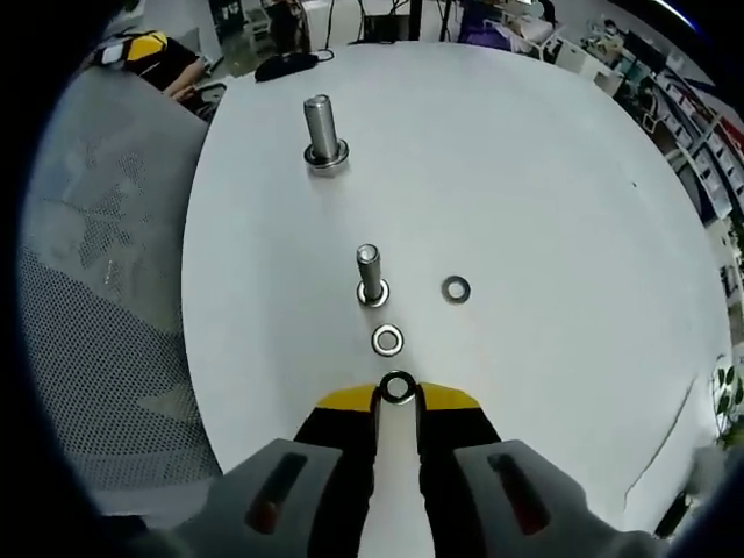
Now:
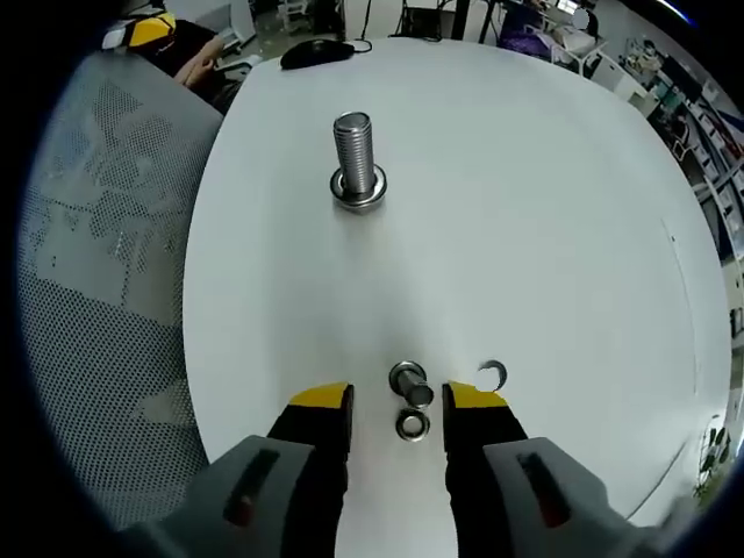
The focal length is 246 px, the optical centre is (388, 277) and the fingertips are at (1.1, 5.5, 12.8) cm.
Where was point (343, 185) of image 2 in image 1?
[314, 153]
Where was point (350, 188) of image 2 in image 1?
[319, 154]
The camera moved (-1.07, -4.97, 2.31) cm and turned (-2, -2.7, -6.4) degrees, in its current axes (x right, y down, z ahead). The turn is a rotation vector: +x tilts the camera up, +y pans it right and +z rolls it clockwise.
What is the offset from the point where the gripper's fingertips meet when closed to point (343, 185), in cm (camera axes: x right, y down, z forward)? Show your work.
Same point in image 1: (314, 153)
Lens distortion: too large to triangulate
Estimated depth ≈ 14.9 cm
Right of the camera ≈ -2.9 cm
Down from the camera ≈ -5.9 cm
Offset = (right, down, depth) - fingertips = (-2.9, -5.9, 14.9) - (1.1, 5.5, 12.8) = (-4.0, -11.4, 2.1) cm
Between the fingers? no
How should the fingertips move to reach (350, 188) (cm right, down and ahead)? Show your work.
Same point in image 1: (319, 154)
Lens distortion: too large to triangulate
Estimated depth ≈ 14.5 cm
Right of the camera ≈ -2.4 cm
Down from the camera ≈ -5.5 cm
Offset = (right, down, depth) - fingertips = (-2.4, -5.5, 14.5) - (1.1, 5.5, 12.8) = (-3.5, -11.0, 1.7) cm
Between the fingers? no
